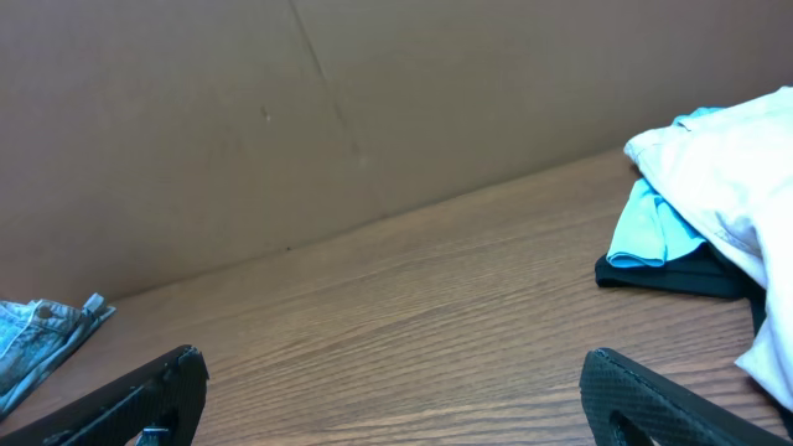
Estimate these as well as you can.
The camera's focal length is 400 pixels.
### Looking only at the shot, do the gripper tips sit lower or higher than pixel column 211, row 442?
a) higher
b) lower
a

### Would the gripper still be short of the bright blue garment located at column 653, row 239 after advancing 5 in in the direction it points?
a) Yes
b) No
a

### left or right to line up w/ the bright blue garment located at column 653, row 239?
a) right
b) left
a

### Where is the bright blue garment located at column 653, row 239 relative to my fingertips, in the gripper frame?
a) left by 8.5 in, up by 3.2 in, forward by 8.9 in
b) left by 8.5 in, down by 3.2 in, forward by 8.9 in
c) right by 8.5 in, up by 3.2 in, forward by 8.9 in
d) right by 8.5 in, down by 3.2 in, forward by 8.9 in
d

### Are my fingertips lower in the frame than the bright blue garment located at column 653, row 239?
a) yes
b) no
a

